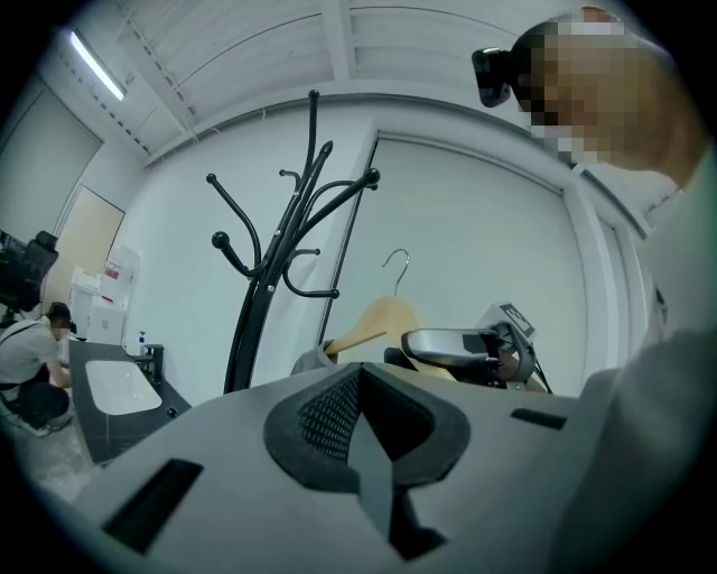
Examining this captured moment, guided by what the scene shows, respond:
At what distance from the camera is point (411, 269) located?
71.1 centimetres

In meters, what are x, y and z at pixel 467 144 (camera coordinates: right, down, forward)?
(0.712, -0.928, 0.807)

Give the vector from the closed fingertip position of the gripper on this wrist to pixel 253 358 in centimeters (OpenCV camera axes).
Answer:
(-18.7, 7.1, 13.6)

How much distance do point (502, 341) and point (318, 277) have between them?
52.8cm

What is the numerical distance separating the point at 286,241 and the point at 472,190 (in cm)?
104.1

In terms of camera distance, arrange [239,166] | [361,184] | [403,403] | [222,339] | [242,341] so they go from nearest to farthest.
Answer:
[403,403] → [361,184] → [242,341] → [222,339] → [239,166]

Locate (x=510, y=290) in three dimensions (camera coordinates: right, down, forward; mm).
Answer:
(715, 30, 647)

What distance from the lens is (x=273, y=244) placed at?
0.896 feet

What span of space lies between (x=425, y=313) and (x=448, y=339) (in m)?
0.570

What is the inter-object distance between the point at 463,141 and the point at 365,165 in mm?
697

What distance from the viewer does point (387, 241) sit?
75.2 centimetres

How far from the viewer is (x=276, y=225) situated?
0.614 meters

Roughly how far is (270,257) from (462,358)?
11.79 inches

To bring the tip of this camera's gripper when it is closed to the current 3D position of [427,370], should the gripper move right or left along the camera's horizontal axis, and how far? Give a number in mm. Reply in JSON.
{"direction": "right", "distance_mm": 51}

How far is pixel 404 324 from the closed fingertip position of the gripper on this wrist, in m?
0.076

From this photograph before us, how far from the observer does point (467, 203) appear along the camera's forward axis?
0.774 m

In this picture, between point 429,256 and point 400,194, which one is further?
point 400,194

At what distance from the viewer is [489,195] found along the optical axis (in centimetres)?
77.8

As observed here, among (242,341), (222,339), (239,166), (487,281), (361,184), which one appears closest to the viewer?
(361,184)

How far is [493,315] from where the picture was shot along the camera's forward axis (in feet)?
0.549

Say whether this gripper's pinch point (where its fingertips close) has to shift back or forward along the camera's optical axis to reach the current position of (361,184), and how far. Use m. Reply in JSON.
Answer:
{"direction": "forward", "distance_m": 0.089}

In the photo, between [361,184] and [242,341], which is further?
[242,341]

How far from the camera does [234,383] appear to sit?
228mm

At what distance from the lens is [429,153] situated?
881 millimetres

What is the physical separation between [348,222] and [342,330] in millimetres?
491

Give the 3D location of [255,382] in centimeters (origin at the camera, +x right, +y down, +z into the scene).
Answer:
(-34.5, 32.8, 46.6)

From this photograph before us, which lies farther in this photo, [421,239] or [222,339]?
[421,239]
